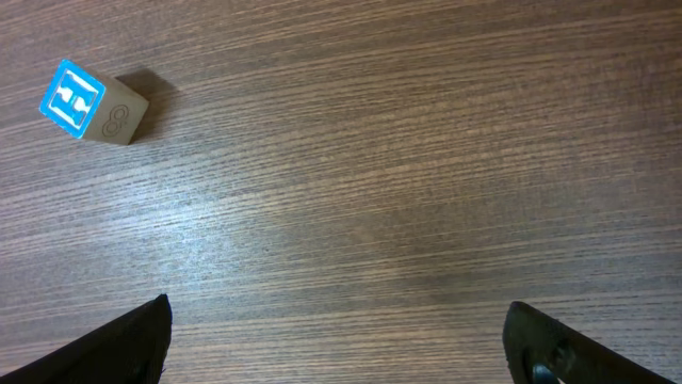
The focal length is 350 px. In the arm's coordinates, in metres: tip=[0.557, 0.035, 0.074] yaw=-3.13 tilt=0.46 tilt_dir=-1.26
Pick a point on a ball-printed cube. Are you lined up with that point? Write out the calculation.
Ball-printed cube: pixel (91, 105)
Going straight down, the gripper lands at: (361, 261)
Error right in the picture ≈ -0.135 m
Error up in the picture ≈ 0.078 m
Picture right, in the arm's axes = (cos(yaw), sin(yaw)) = (cos(-3.13), sin(-3.13)) = (-1.000, -0.012)
Picture up, in the arm's axes = (-sin(yaw), cos(yaw)) = (0.012, -1.000)
Move = error right × picture right + error up × picture up = -0.135 × (-1.000, -0.012) + 0.078 × (0.012, -1.000) = (0.136, -0.076) m
Goal = tip + move = (0.557, 0.035) + (0.136, -0.076) = (0.693, -0.041) m
Distance to move = √(0.136² + (-0.076)²) = 0.156 m
Lined up (within 0.02 m)? 0.156 ≥ 0.02, so no
